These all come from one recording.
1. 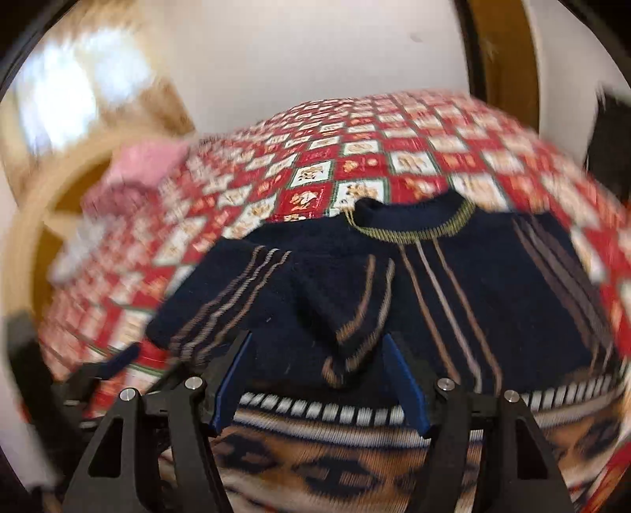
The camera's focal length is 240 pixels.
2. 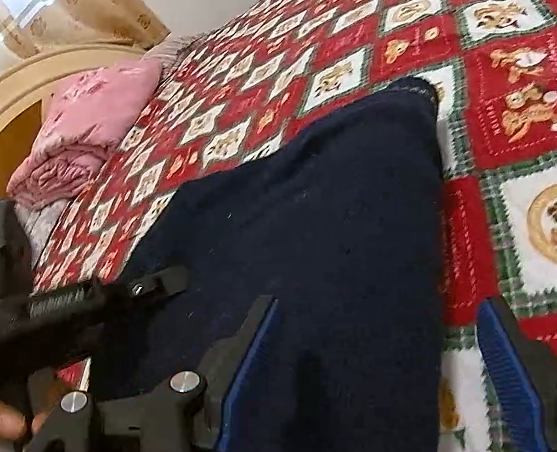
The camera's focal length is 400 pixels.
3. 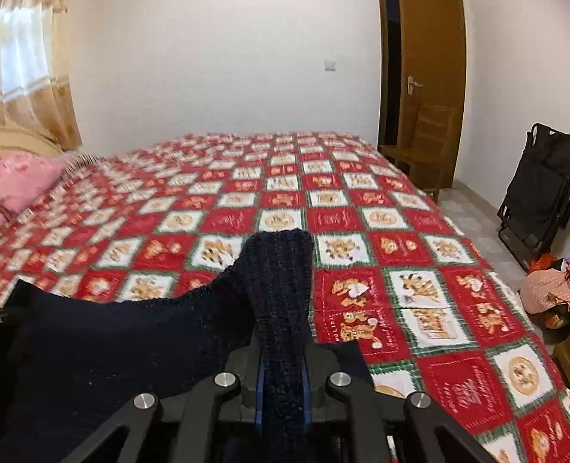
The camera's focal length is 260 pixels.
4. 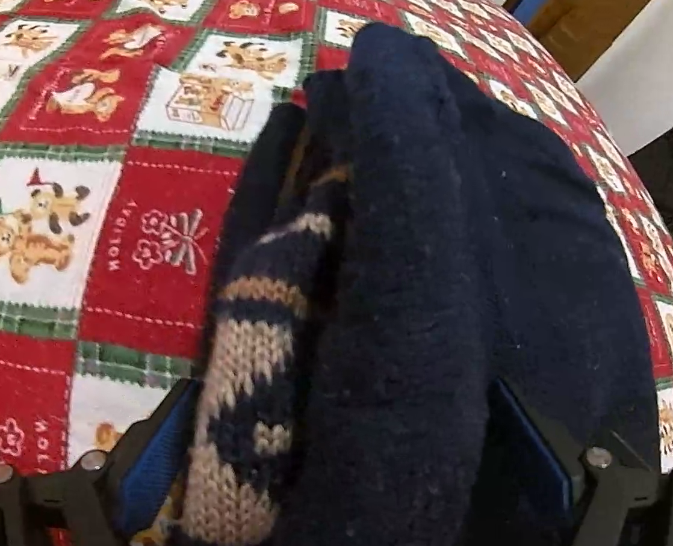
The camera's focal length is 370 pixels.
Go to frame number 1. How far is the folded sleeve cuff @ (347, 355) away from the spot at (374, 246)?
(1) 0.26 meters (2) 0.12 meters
2
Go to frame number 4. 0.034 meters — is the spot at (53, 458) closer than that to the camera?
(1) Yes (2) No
2
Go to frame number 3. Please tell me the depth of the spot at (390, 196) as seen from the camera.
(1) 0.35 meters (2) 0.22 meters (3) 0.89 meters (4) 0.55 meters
4
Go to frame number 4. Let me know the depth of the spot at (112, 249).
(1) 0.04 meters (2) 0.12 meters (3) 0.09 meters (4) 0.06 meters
2
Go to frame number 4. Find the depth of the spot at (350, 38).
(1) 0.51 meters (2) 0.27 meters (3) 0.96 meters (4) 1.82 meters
2
